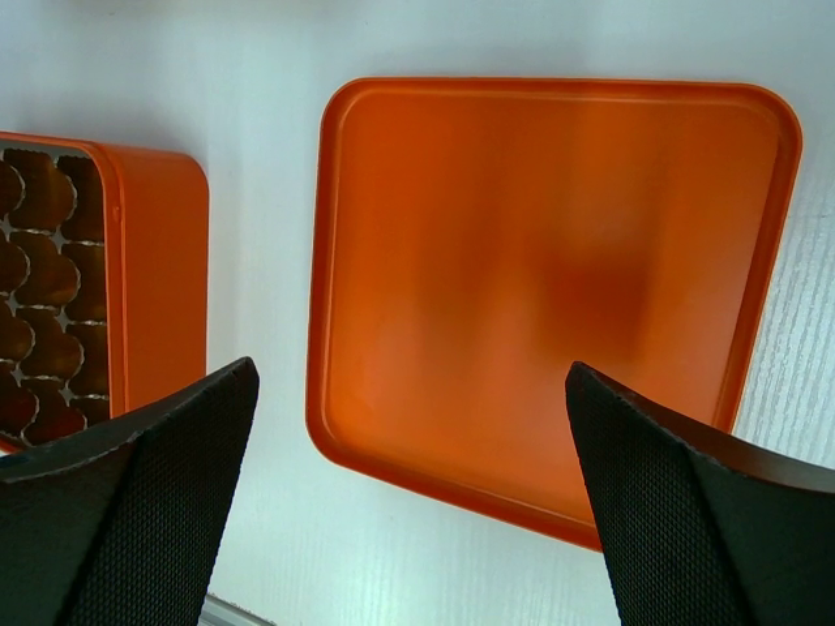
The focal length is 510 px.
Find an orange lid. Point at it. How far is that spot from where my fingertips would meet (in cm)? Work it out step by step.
Where the fingertips would meet: pixel (409, 374), depth ≈ 14.9 cm
Orange lid: pixel (547, 261), depth ≈ 21.1 cm
Ahead = object depth − fingertip depth = 21.1 − 14.9 = 6.2 cm
Right of the fingertips ≈ 5.6 cm
Down from the fingertips ≈ -3.9 cm
Distance = √(ahead² + right² + down²) = √(6.2² + 5.6² + (-3.9)²) = 9.2 cm
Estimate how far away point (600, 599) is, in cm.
22.8
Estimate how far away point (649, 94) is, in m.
0.186
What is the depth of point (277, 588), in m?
0.310
